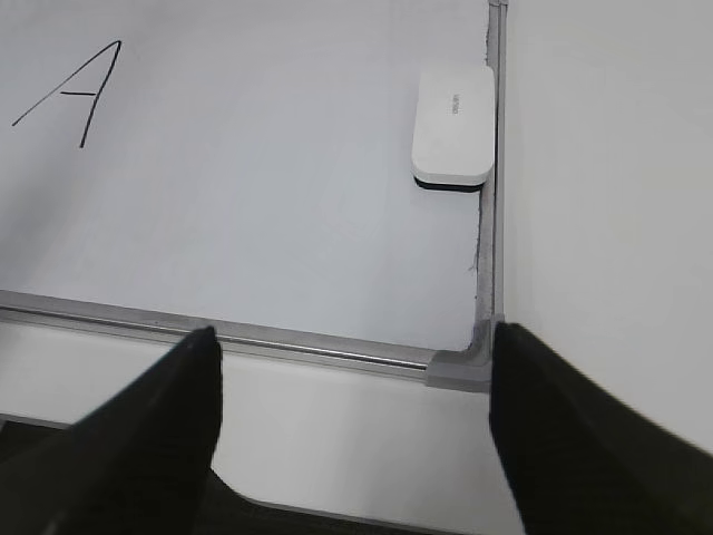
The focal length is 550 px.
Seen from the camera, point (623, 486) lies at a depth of 2.5 inches.
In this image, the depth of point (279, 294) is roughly 14.8 inches.
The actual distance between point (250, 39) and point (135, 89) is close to 4.7 inches.
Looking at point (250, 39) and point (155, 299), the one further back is point (250, 39).
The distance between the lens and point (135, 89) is 20.0 inches.
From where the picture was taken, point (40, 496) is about 2.5 inches away.
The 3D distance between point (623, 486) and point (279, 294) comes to 12.7 inches.
